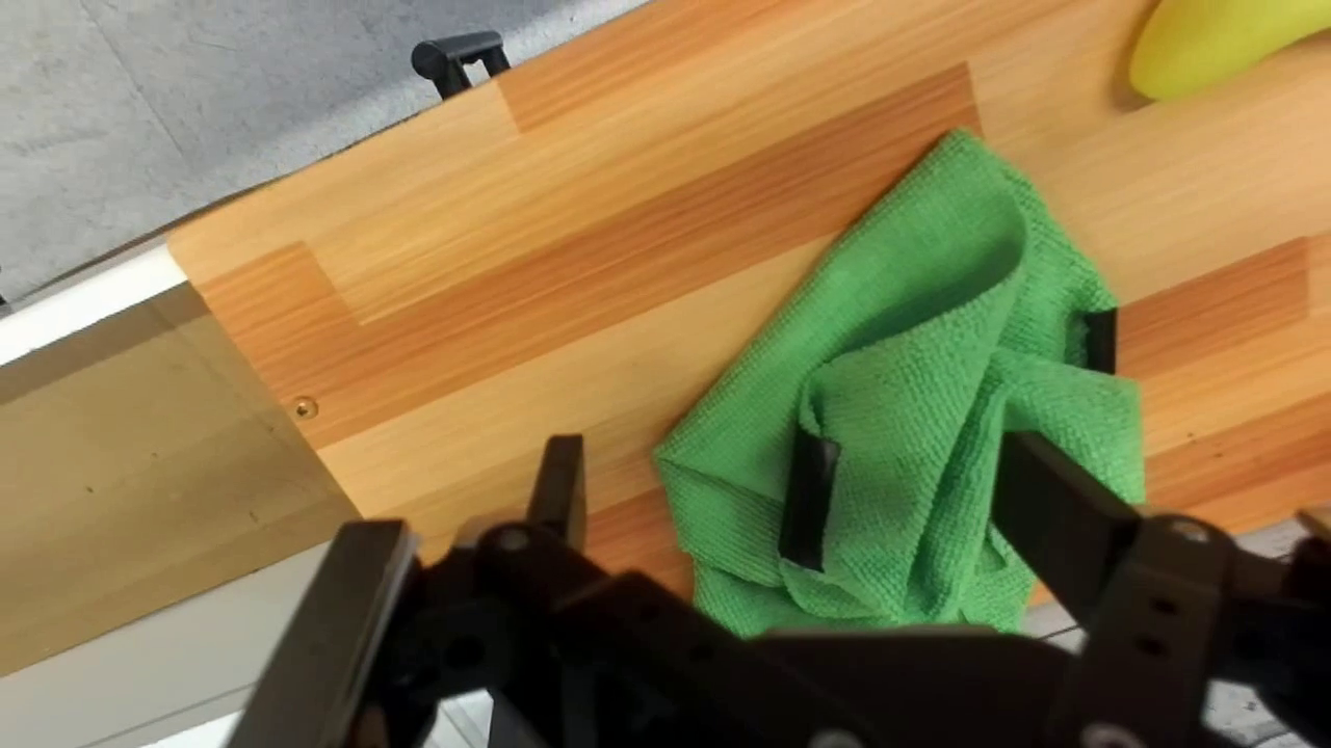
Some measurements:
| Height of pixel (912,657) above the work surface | 15.3 cm |
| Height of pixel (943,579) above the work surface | 4.1 cm |
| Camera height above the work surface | 21.8 cm |
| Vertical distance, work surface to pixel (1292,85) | 0.0 cm |
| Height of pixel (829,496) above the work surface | 2.4 cm |
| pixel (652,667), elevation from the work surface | 15.7 cm |
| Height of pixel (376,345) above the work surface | 0.0 cm |
